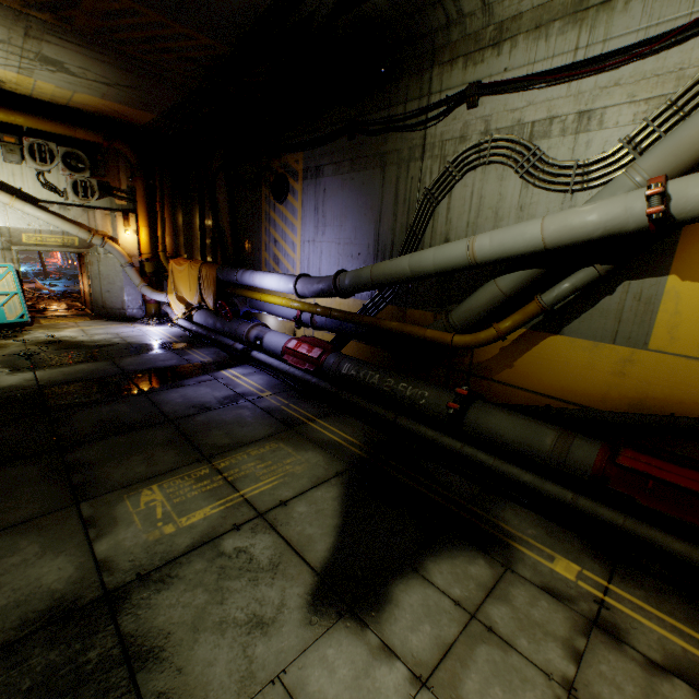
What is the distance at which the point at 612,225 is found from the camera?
4.01 metres

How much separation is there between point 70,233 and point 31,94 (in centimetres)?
407

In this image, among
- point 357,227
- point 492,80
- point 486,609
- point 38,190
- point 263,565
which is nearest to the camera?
point 486,609

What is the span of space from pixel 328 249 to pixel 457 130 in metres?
4.04

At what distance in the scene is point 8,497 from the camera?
4062 mm

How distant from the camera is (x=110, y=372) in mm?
8125

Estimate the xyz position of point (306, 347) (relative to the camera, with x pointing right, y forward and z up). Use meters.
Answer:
(-1.05, 8.51, 0.04)

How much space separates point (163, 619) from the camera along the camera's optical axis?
2848 millimetres

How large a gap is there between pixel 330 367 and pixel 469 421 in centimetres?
333

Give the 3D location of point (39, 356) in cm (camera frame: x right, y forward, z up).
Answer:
(-790, 892, -18)

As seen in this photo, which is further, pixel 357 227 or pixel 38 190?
pixel 38 190

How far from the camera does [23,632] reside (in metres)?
2.69

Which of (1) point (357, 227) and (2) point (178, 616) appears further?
(1) point (357, 227)

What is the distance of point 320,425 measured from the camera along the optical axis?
628 centimetres

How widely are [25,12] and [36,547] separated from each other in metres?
9.74

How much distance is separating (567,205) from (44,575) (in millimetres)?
7691

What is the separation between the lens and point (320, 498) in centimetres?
439

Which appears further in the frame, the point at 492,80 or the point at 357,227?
the point at 357,227

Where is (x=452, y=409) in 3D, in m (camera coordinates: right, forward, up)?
(1.62, 5.48, -0.93)

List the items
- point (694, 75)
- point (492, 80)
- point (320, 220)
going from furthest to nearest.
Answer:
point (320, 220)
point (492, 80)
point (694, 75)

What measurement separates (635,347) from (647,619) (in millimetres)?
3350

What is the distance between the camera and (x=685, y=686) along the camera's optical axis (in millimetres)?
2623

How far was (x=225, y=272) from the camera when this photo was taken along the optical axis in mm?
10914
